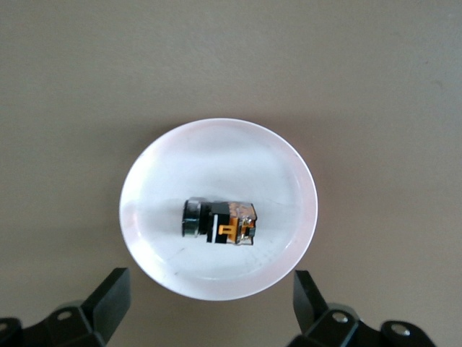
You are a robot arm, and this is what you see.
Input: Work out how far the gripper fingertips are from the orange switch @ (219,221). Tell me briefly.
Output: 8.2 cm in a straight line.
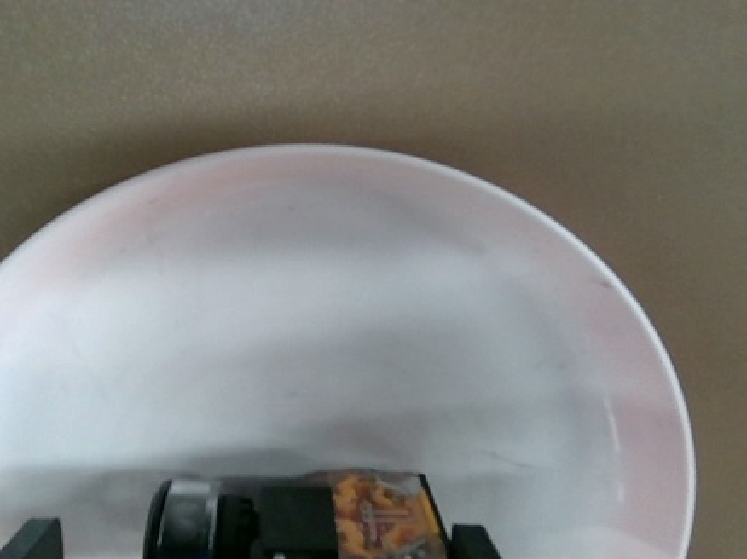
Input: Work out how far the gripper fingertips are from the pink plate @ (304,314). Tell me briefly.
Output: 5.8 cm in a straight line.
